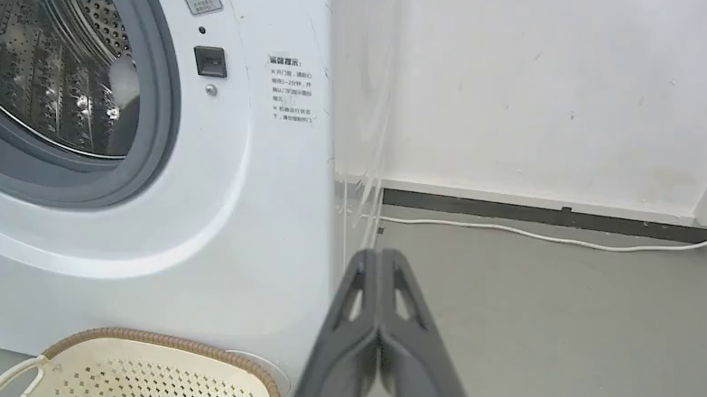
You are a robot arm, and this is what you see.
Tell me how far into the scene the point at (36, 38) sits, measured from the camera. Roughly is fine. 59 cm
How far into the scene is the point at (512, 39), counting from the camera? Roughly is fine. 77 cm
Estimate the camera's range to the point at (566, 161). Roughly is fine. 87 cm
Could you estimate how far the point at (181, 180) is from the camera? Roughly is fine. 42 cm
